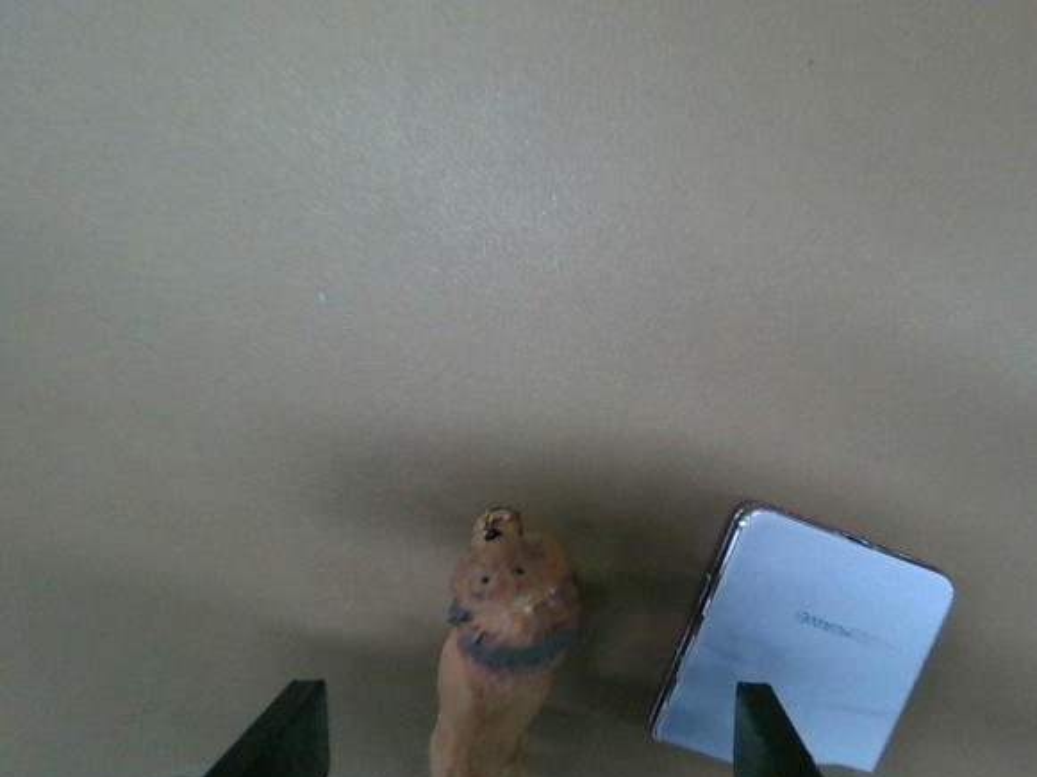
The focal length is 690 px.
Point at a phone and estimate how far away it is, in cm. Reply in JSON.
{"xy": [811, 611], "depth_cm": 21.7}
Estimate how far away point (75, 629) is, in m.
0.226
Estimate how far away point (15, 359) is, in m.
0.211
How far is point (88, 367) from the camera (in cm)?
21.3
